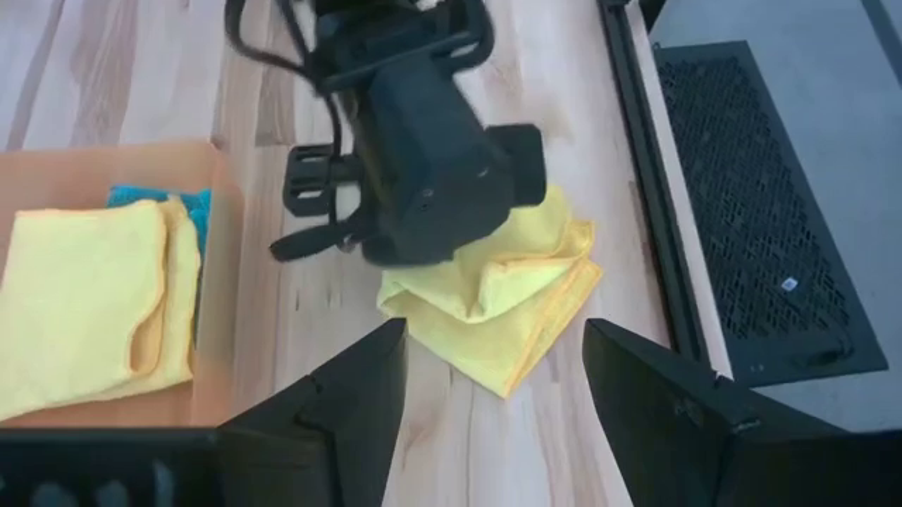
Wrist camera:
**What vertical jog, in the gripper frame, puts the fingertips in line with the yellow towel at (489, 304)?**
Down 3.5 in

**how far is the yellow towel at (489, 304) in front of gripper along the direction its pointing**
7.6 in

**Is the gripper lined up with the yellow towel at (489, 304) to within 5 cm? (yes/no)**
No

